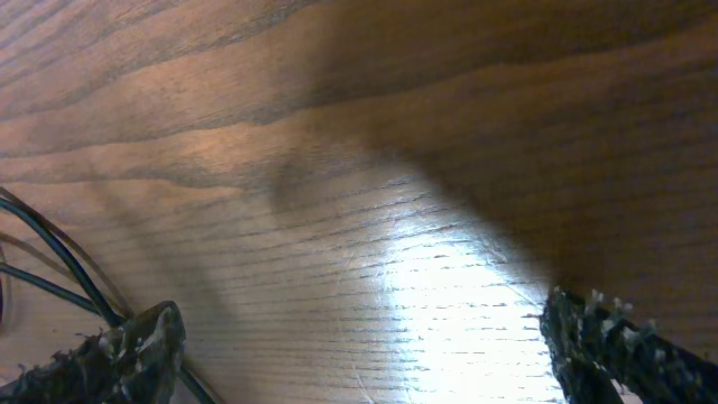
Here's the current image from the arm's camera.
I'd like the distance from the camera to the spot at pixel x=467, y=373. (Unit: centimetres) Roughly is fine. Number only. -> 11
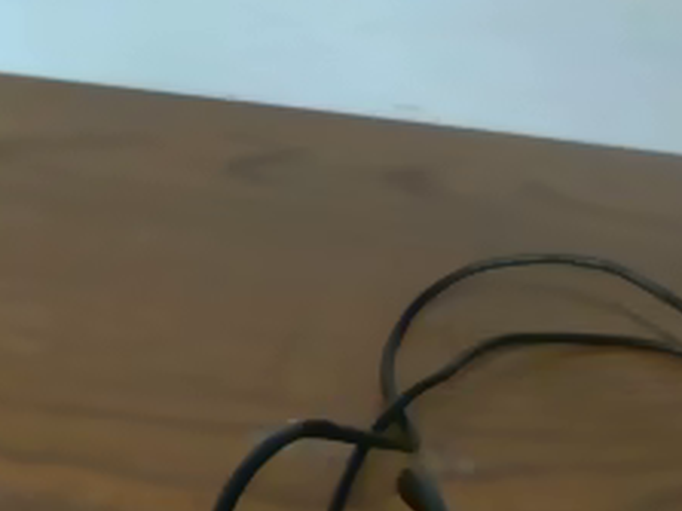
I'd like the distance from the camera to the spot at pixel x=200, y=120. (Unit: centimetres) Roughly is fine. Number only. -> 57
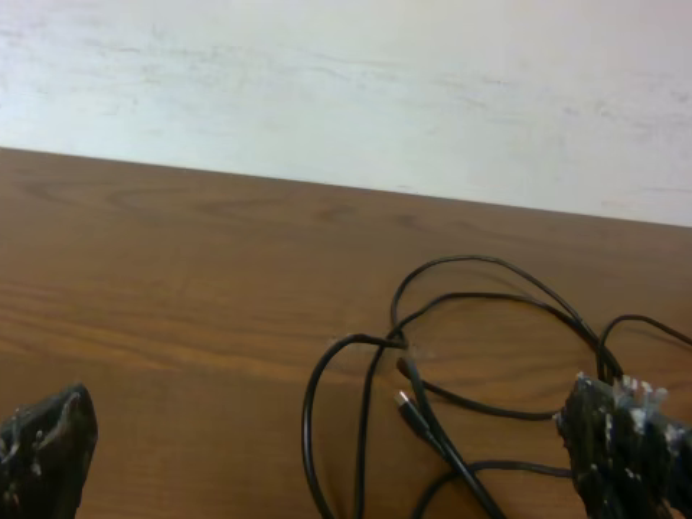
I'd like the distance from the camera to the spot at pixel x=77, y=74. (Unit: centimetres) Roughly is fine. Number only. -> 53
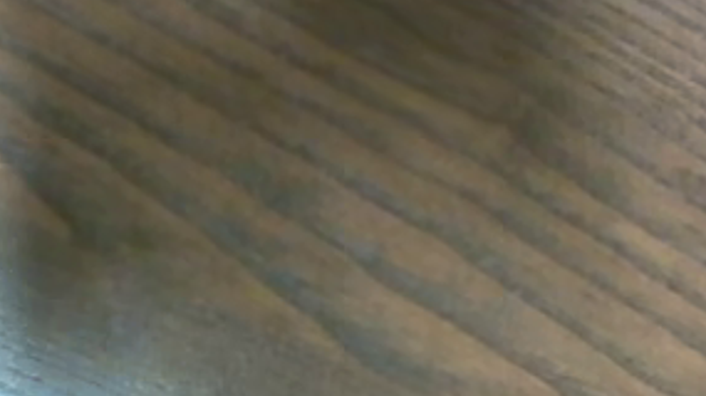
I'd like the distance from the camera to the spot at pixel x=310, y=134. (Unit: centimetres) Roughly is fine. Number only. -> 21
